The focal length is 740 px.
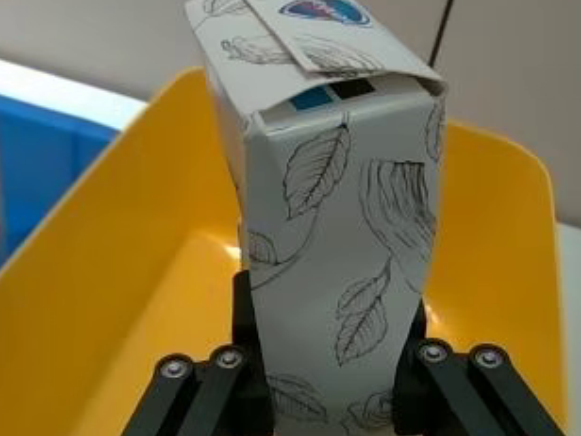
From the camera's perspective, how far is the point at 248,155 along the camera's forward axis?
11.1 cm

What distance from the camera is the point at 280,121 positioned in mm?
112

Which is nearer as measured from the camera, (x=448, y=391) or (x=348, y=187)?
(x=348, y=187)

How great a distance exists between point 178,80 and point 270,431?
23.6cm

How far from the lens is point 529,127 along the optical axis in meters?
0.483

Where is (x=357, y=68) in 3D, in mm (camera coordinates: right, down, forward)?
(11, -24, 120)

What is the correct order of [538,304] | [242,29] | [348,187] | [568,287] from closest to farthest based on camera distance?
[348,187]
[242,29]
[538,304]
[568,287]

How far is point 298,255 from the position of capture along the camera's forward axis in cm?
12.5

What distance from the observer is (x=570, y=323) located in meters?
0.447

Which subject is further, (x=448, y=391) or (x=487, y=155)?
(x=487, y=155)

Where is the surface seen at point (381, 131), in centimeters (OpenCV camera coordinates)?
(1.4, -1.3, 11.5)

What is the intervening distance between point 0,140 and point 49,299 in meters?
0.184

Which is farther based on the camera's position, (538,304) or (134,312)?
(134,312)

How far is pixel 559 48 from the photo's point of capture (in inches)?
17.40

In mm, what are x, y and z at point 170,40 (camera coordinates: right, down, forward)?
(-86, -127, 532)

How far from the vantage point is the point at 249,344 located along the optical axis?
0.156 metres

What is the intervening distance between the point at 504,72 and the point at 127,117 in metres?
0.276

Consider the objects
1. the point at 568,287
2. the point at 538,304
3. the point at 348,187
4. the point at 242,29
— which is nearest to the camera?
the point at 348,187

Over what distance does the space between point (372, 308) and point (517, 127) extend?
383 millimetres

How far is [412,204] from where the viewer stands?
4.85 inches

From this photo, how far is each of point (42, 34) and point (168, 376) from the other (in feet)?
1.568

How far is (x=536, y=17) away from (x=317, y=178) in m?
0.368

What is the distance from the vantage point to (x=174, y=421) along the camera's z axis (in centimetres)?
14.4
